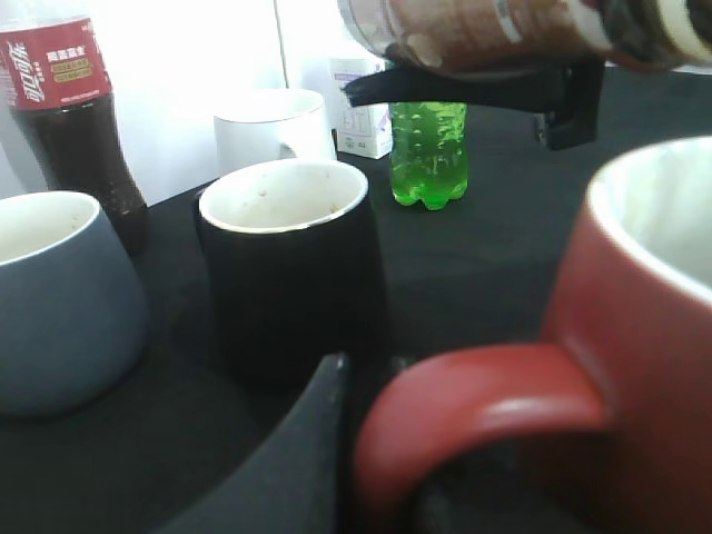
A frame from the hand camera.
I need to know which is nearer the camera, the white mug located at 273,127 or the black mug located at 292,279. Reply in plain English.
=> It looks like the black mug is nearer.
I need to know which is nearer the camera, pixel 240,118 or pixel 239,352. Reply in plain English.
=> It looks like pixel 239,352 is nearer.
I need to know which is nearer the camera, pixel 50,100 or pixel 204,376. Reply in plain English.
=> It looks like pixel 204,376 is nearer.
I need to know which is nearer the camera, pixel 63,35 or pixel 488,186. Reply in plain English.
=> It looks like pixel 63,35 is nearer.
If I'm looking through this camera, how far away is pixel 500,307? Roughly is fine. Reply in plain English.
=> Maybe 0.30 meters.
Please estimate how far the white mug located at 273,127 lies from pixel 204,376. Roughly is fine. Reply in plain English.
=> Somewhere around 0.17 meters.
What's the length of the vector from pixel 50,100 to the black mug located at 292,279? Roughly is fine. Reply in plain English.
=> Around 0.20 meters.
What distance separates pixel 240,118 from pixel 63,35? Roughly is fine. Reply in plain English.
=> That's roughly 0.12 meters.
